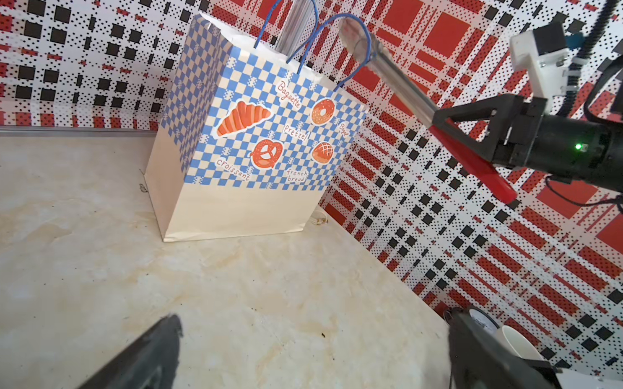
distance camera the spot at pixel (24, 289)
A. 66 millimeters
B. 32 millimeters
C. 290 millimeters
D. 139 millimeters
C
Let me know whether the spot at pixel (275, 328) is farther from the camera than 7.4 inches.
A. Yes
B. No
A
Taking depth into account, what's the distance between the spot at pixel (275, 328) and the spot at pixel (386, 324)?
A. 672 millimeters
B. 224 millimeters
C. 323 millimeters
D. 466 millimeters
B
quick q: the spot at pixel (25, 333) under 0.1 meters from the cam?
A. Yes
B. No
B
